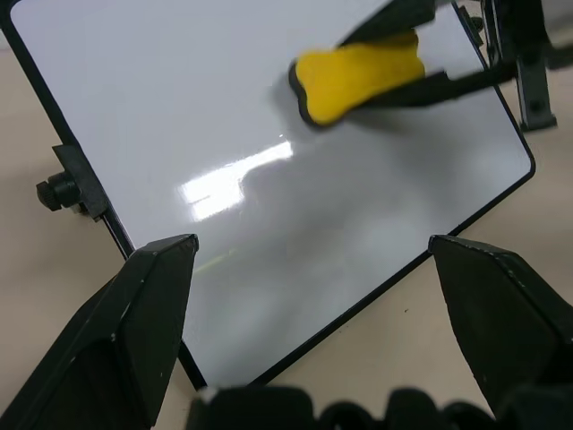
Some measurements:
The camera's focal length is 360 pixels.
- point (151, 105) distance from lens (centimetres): 16.0
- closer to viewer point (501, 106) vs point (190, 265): point (190, 265)
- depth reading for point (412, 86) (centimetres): 17.1
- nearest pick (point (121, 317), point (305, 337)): point (121, 317)
